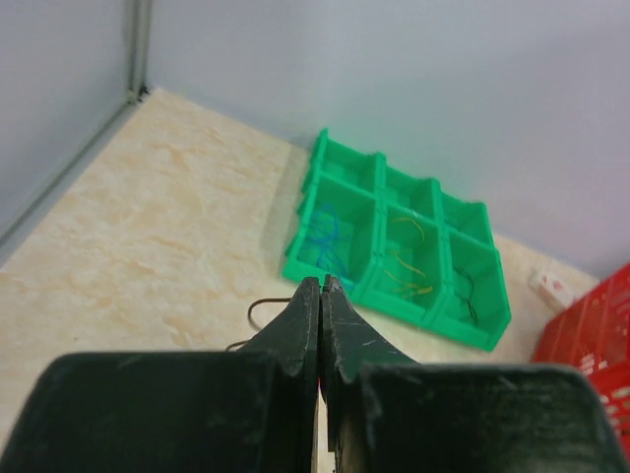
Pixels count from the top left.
estimated depth of the spot at (174, 131)	66.3 cm
distance between the spot at (433, 266) and the spot at (25, 167)	60.0 cm
the spot at (433, 266) range from camera	62.0 cm
dist the spot at (174, 131) to the spot at (487, 49)	54.0 cm
the spot at (563, 335) vs the spot at (92, 178) nearer	the spot at (92, 178)
the spot at (487, 49) camera distance	61.9 cm
